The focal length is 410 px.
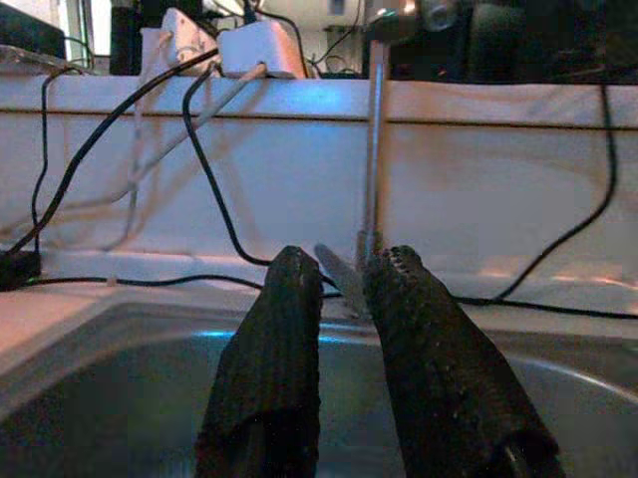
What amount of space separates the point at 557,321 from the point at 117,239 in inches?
19.93

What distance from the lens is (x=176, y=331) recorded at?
0.390 meters

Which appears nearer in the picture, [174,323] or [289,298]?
[289,298]

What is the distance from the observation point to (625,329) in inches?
15.84

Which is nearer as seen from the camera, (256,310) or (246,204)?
(256,310)

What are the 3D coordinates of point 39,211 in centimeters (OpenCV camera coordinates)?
(-32.6, -2.4, 47.1)

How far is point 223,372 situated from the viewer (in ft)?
0.222

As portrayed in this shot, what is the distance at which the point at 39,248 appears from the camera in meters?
0.495

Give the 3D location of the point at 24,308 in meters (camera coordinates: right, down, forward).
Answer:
(-0.309, 0.080, 0.424)

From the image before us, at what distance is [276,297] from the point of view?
81mm

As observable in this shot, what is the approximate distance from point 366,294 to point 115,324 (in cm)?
36.7

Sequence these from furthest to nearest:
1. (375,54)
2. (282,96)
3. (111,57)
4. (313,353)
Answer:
(111,57)
(282,96)
(375,54)
(313,353)

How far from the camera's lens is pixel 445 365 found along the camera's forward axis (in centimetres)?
6.3

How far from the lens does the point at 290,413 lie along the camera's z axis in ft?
0.194

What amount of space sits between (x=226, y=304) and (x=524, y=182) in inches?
13.47

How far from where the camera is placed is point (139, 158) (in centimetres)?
42.6

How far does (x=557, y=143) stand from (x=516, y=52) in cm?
11.7

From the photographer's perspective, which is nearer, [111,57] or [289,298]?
[289,298]

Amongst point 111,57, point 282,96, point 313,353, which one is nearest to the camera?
point 313,353

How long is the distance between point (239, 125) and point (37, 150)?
241 millimetres

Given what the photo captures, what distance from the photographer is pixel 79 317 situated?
1.337ft

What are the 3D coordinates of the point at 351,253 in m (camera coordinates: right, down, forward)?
(0.037, 0.023, 0.450)

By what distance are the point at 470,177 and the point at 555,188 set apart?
89 millimetres
